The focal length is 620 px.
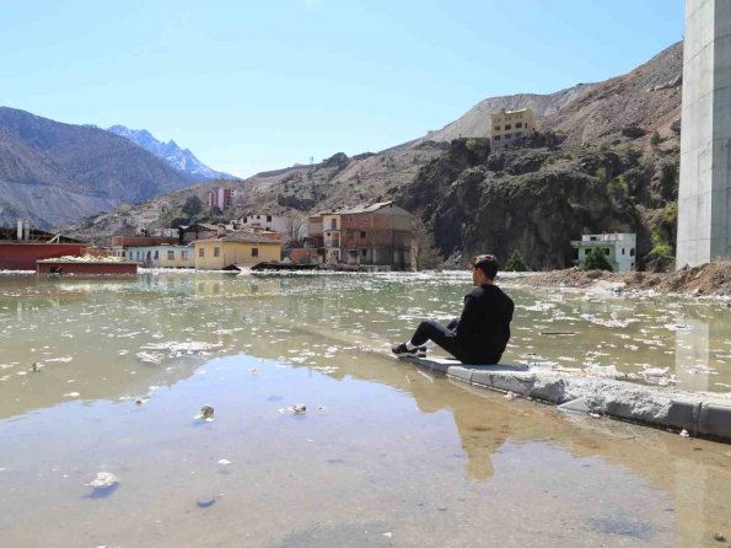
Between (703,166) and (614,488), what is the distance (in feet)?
81.2

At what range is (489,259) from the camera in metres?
7.37

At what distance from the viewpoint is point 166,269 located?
73312 millimetres

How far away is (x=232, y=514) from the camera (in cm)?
343

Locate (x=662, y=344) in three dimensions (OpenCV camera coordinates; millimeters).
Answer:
(4917, 1170, 10345)

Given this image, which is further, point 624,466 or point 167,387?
point 167,387

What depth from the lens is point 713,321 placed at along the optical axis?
46.1ft

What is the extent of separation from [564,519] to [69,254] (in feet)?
210

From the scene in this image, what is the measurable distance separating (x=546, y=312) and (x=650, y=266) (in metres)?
70.3

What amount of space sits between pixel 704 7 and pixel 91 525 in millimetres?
28745

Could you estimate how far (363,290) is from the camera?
30.0 m

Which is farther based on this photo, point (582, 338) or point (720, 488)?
point (582, 338)

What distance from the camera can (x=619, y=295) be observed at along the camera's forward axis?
24.4 m

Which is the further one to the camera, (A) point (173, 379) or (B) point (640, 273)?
(B) point (640, 273)

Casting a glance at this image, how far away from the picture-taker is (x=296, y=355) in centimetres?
933

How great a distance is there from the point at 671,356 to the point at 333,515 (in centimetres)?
726

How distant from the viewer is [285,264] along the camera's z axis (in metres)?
72.1

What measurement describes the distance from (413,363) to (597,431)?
3.55 m

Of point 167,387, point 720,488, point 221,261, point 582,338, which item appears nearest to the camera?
point 720,488

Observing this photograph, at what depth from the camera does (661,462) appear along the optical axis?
14.3ft

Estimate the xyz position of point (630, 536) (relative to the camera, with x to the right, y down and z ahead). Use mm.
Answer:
(1360, 1345, 3202)

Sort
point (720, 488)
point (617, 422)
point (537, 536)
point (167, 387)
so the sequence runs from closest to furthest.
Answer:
point (537, 536) < point (720, 488) < point (617, 422) < point (167, 387)

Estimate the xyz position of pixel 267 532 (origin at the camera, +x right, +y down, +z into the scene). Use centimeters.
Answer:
(-51, 134, 320)
